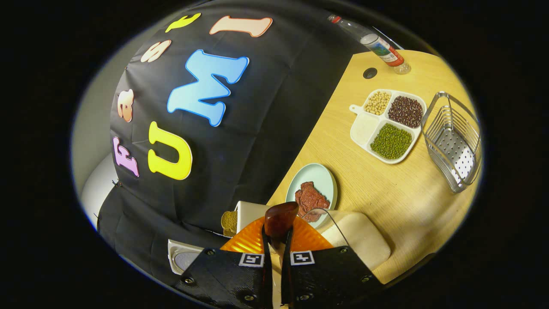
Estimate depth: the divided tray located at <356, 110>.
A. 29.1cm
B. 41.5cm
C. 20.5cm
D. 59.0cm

A

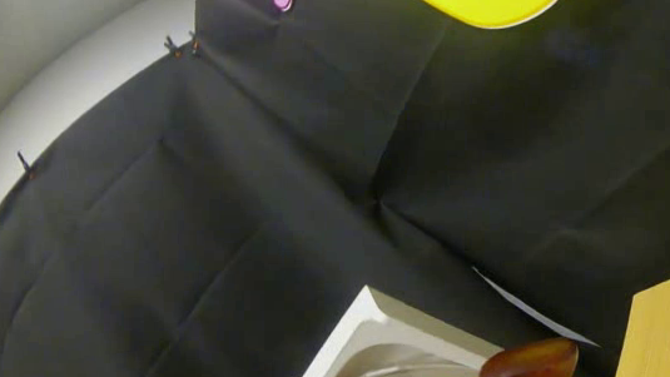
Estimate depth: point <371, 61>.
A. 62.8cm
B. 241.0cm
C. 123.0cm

A

